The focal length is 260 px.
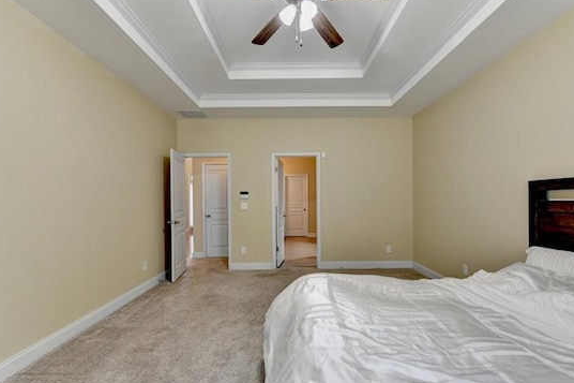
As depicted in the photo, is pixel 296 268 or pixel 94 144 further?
pixel 296 268

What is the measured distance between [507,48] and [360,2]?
1433 millimetres

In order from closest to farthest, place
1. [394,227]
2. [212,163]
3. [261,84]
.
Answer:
1. [261,84]
2. [394,227]
3. [212,163]

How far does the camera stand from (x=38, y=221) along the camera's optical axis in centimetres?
219

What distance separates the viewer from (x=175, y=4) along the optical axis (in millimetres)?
2281

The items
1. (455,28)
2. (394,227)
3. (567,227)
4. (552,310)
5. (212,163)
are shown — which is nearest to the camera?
(552,310)

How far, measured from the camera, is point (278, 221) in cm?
476

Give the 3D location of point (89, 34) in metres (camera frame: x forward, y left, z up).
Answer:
(2.45, 1.68, 1.33)

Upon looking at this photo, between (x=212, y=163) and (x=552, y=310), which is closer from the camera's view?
(x=552, y=310)

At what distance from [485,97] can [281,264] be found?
151 inches

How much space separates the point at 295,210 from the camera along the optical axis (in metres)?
8.85

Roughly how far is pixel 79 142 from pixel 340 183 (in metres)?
3.45

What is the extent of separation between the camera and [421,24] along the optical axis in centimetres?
237

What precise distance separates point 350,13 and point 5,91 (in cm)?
278

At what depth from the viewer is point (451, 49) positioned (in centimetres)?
246

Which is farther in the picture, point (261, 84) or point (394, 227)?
point (394, 227)

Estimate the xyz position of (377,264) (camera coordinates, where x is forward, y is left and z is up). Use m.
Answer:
(4.40, -1.57, -1.27)

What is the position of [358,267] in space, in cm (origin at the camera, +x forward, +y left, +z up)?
(442, -124, -132)

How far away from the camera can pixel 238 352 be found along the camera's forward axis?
204cm

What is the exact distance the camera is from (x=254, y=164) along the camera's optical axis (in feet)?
15.2

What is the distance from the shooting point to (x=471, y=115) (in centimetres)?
294

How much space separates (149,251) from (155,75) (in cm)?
227

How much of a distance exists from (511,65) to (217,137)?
13.1ft
